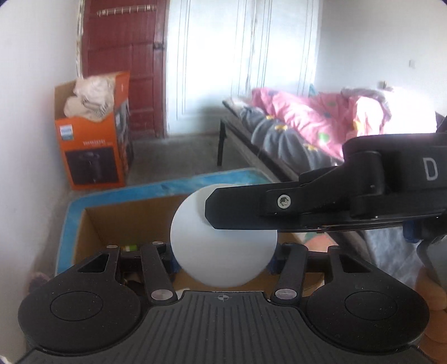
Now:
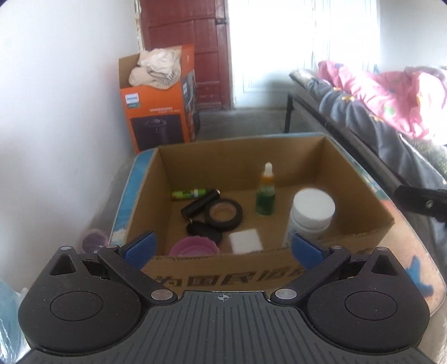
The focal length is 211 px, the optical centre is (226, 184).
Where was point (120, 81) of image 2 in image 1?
[55, 112]
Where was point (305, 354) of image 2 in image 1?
on the gripper
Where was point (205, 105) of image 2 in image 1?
[139, 133]
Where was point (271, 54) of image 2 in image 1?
[205, 80]
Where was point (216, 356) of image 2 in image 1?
on the gripper
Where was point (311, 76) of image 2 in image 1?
[243, 104]
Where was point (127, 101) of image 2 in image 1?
[62, 133]
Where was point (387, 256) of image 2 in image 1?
on the gripper
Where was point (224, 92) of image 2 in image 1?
[158, 120]
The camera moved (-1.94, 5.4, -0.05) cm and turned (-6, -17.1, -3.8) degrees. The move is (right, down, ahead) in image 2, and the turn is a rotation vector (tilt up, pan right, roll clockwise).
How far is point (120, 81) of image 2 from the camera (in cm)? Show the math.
In image 1: (55, 112)
Lens distortion: too large to triangulate
Depth by eye: about 108.0 cm
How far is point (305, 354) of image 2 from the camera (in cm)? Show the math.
In image 1: it moves with the camera, so can't triangulate
Depth by eye: about 3.5 cm
